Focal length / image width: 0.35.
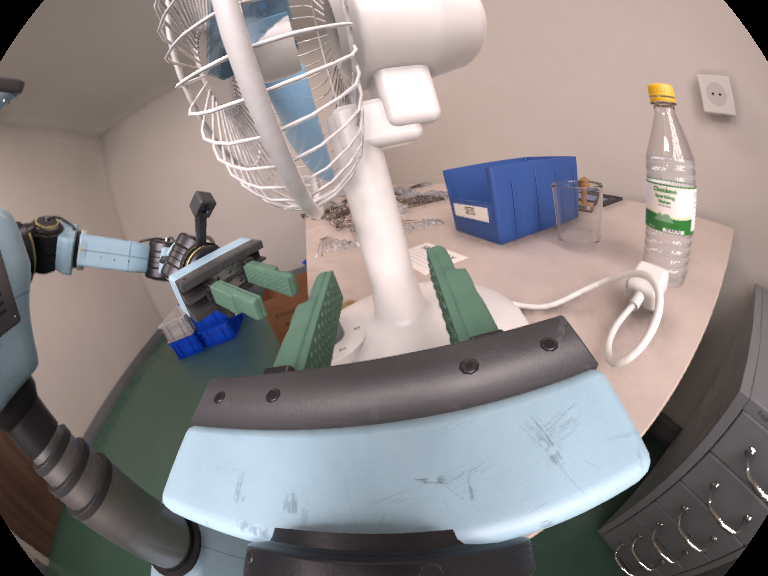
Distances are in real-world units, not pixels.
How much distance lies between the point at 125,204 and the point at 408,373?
376.4 cm

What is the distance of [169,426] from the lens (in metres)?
1.104

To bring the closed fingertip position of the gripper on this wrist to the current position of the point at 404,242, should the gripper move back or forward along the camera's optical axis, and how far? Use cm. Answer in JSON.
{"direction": "forward", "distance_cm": 3.4}

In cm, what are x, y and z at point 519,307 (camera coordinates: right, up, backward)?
(13.0, -1.9, -23.5)

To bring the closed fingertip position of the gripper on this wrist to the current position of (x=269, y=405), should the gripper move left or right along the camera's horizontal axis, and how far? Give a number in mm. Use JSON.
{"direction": "left", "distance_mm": 29}

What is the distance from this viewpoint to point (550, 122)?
63.5 centimetres

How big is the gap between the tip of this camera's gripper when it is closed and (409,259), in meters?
0.047

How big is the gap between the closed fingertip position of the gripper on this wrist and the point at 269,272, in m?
0.140

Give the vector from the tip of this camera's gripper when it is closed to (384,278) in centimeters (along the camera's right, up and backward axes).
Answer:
(0.1, -0.1, -3.6)

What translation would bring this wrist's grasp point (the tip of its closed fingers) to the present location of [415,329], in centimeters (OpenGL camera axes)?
(2.4, -3.8, -4.1)

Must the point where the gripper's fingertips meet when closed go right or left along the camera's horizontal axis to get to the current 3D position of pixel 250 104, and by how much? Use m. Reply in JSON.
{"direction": "left", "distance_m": 0.039}

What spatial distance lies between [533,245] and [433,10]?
13.84 inches

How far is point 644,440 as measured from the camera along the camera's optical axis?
489 mm

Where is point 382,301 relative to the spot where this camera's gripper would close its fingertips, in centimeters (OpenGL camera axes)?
(0.0, -1.8, -4.5)

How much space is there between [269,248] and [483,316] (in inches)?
118.98

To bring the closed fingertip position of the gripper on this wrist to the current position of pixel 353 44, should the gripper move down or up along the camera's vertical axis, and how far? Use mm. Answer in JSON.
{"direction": "up", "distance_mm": 101}

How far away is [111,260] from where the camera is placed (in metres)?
0.353

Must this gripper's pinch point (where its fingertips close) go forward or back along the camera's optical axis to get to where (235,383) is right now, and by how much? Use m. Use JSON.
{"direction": "back", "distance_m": 0.083}

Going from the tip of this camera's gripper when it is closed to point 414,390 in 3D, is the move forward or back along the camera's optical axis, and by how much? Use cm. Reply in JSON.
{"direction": "back", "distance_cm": 9.6}

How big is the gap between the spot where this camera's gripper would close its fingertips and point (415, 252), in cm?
31.9
